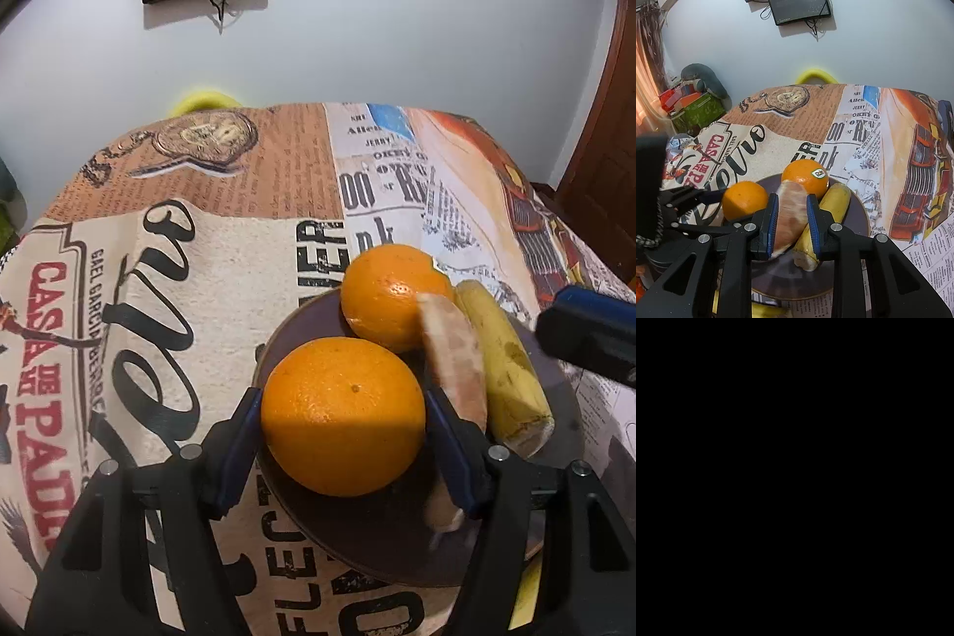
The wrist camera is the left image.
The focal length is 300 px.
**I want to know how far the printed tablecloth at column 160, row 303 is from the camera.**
~0.176 m

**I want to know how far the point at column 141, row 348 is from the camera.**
~0.155 m

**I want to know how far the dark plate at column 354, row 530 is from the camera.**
~0.096 m

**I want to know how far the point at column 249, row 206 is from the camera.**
~0.250 m

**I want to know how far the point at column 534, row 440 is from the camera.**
~0.112 m

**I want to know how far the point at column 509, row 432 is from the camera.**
~0.114 m

